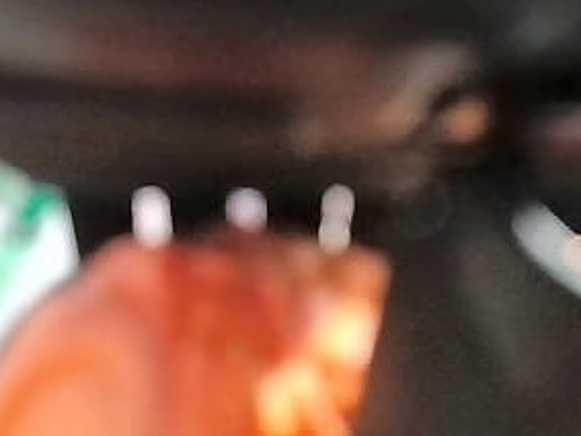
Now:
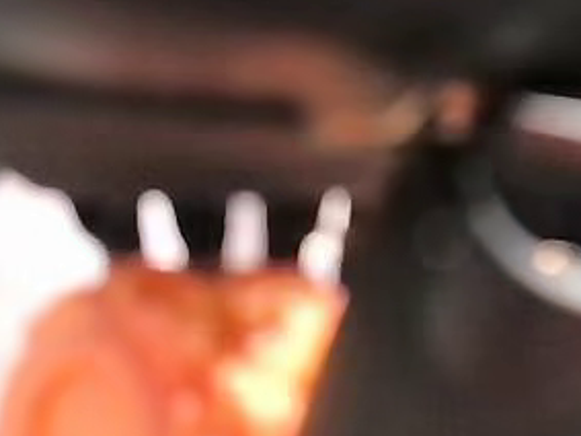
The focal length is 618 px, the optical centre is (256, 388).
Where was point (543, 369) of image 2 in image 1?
on the gripper
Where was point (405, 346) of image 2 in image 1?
on the gripper
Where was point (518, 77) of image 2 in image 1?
on the gripper
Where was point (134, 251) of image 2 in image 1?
on the gripper
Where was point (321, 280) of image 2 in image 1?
out of view
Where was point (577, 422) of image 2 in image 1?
on the gripper
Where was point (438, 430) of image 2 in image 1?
on the gripper
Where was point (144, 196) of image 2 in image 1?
on the gripper
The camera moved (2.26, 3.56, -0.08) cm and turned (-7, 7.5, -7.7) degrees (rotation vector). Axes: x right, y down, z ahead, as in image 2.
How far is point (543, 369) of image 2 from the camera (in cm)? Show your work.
Match in image 1: it moves with the camera, so can't triangulate
Depth by eye ≈ 4.6 cm
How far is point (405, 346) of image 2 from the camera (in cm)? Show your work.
Match in image 1: it moves with the camera, so can't triangulate
Depth by eye ≈ 5.3 cm
